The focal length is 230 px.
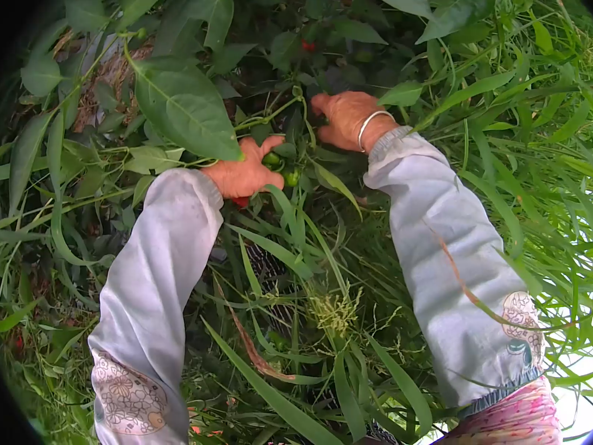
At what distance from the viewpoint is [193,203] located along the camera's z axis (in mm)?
205

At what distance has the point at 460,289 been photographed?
14.3 cm

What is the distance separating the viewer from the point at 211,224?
0.206m

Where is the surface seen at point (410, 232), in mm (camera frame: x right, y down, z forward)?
(118, 10, 215)

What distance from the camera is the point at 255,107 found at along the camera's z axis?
369 mm

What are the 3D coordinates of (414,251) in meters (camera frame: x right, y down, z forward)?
(0.124, 0.031, 0.216)

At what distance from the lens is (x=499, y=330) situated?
11.1cm

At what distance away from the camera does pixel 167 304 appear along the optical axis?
0.169m

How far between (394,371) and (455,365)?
0.186 feet

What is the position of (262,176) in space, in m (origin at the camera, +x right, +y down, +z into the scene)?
(-0.039, -0.052, 0.253)

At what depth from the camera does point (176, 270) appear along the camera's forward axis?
0.624 ft

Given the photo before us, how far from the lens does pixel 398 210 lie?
0.219 meters

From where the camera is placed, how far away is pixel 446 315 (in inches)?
5.60
